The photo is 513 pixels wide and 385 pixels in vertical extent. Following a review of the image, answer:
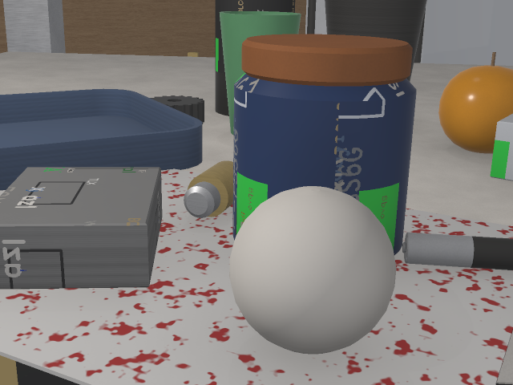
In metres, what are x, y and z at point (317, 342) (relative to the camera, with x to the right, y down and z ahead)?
(0.019, 0.047, 0.210)

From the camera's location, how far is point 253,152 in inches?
11.13

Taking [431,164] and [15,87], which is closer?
[431,164]

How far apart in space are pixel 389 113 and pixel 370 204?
1.51 inches

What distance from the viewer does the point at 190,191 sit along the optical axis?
0.34 m

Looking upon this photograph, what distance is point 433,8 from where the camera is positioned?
11.300 ft

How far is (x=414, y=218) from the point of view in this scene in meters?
0.36

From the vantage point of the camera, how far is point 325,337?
0.21 m

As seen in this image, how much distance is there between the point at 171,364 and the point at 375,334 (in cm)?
7.6

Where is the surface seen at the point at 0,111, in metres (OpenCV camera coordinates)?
(-0.218, -0.069, 0.567)

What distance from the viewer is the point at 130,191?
0.31 m

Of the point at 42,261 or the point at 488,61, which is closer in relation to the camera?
the point at 42,261

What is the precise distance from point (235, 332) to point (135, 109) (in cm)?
38.2

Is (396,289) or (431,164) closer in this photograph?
(396,289)

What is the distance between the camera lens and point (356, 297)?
20.4cm

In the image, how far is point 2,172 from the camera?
0.40 meters

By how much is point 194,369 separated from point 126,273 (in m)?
0.07
